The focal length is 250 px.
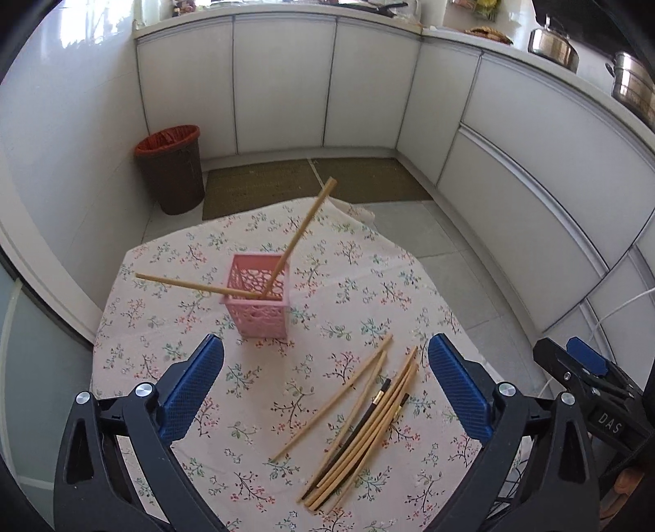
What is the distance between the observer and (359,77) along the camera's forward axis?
34.11 inches

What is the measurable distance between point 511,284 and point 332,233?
651mm

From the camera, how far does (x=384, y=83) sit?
0.91 metres

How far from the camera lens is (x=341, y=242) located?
469mm

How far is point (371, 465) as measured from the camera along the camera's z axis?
0.778ft

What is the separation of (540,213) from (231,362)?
2.724 ft

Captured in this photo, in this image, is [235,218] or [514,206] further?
[514,206]

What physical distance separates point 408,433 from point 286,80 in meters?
1.15

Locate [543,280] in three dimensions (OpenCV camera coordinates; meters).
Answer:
(0.646, 0.038, 0.545)

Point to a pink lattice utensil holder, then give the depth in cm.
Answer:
(259, 305), 26.0 cm

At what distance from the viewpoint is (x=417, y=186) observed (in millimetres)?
1140

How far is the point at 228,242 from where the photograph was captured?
0.43m

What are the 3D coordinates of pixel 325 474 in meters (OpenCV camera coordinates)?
(-0.002, 0.248, 0.228)

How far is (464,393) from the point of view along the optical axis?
73mm

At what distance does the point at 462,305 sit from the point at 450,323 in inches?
16.50

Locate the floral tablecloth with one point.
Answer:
(360, 295)

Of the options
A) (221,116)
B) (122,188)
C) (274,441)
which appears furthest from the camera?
(221,116)

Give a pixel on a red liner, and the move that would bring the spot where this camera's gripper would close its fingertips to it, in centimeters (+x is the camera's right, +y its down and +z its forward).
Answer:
[168,140], offset (-64.3, -54.5, 64.6)

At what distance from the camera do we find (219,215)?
2.866 feet

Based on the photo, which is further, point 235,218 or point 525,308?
point 525,308
